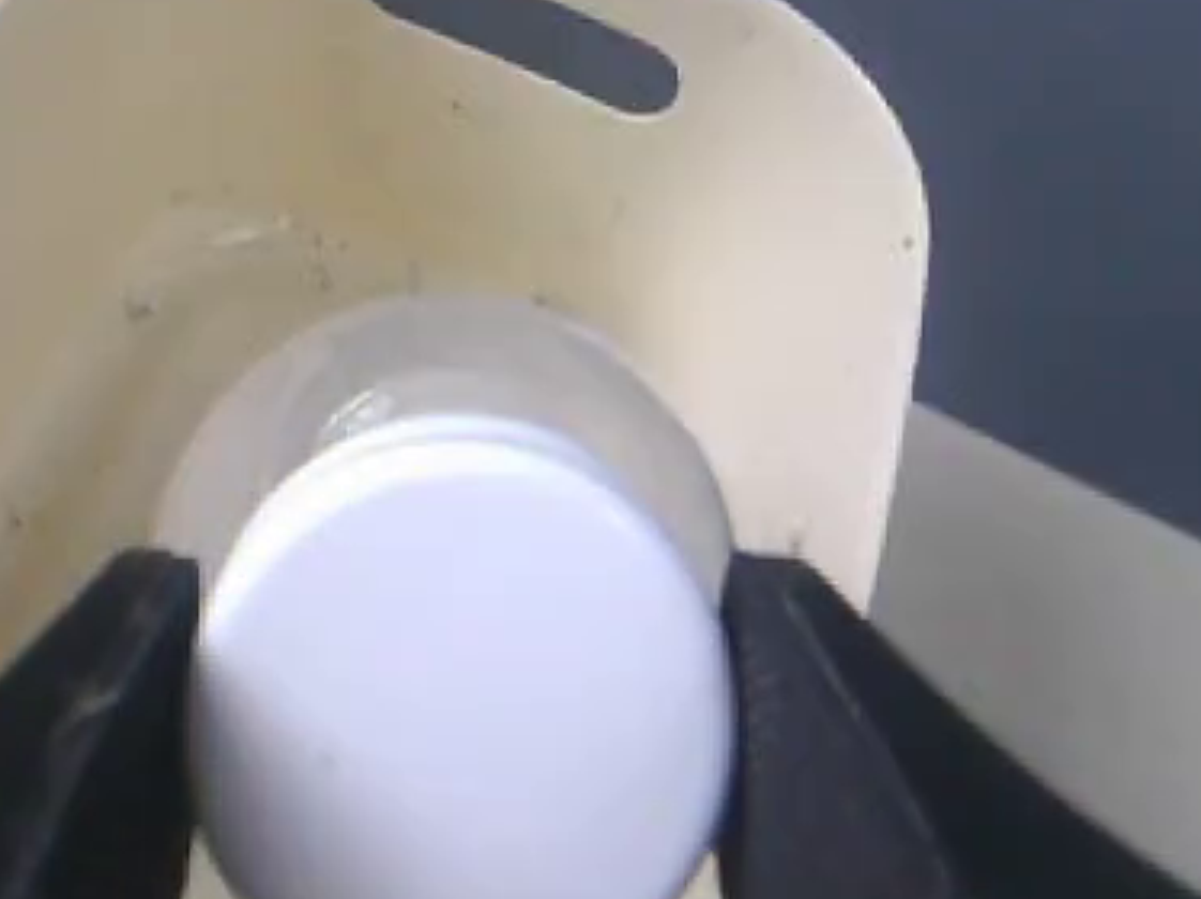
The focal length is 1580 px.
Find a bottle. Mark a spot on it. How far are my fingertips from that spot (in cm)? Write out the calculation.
Where the fingertips would meet: at (466, 666), depth ~ 12.0 cm
Bottle: at (454, 528), depth ~ 10.6 cm
Ahead = object depth - fingertip depth = 10.6 - 12.0 = -1.4 cm
Right of the fingertips ~ -0.1 cm
Down from the fingertips ~ -1.3 cm
Distance = sqrt(ahead**2 + right**2 + down**2) = sqrt((-1.4)**2 + (-0.1)**2 + (-1.3)**2) = 1.9 cm
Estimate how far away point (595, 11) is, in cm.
34.0
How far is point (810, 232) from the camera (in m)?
0.323
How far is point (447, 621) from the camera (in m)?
0.104
